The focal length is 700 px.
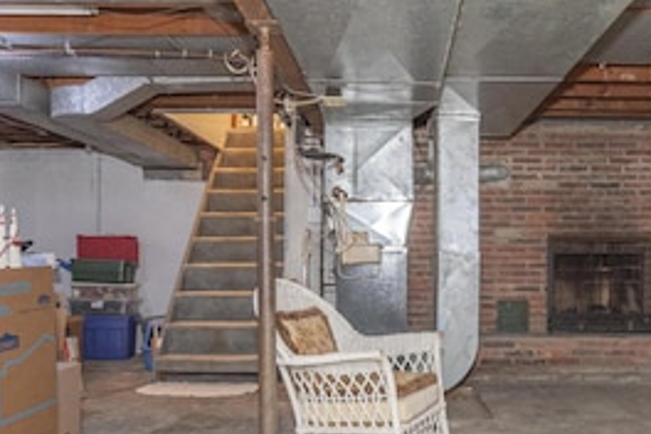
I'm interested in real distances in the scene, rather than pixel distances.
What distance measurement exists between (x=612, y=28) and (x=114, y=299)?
561 cm

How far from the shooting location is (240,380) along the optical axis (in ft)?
18.7

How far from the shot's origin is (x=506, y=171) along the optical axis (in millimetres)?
6077

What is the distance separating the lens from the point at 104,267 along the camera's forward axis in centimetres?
726

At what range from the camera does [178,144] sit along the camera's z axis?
24.3ft

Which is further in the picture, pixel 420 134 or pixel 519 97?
pixel 420 134

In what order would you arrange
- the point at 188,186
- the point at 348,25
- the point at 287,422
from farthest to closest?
the point at 188,186 > the point at 287,422 > the point at 348,25

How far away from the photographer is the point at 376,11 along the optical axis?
2907 millimetres

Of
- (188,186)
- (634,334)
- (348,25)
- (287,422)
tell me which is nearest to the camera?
(348,25)

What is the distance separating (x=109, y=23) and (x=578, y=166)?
419 centimetres

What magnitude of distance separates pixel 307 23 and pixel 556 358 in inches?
160

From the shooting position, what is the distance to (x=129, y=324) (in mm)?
7248

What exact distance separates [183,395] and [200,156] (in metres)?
3.60

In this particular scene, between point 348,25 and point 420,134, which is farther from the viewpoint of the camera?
point 420,134

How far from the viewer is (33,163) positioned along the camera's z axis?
8097mm

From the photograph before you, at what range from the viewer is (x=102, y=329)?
281 inches

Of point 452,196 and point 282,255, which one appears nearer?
point 452,196

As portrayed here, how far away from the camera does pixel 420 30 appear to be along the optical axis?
3.13 metres

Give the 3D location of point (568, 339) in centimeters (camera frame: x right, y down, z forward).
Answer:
(213, 108, 590)

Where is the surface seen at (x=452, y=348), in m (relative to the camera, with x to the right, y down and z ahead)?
(0.86, 0.89, 4.58)

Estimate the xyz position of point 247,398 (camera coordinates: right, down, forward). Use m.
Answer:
(-0.56, 1.35, 5.11)

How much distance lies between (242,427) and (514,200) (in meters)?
3.33

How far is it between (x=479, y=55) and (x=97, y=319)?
5047 mm
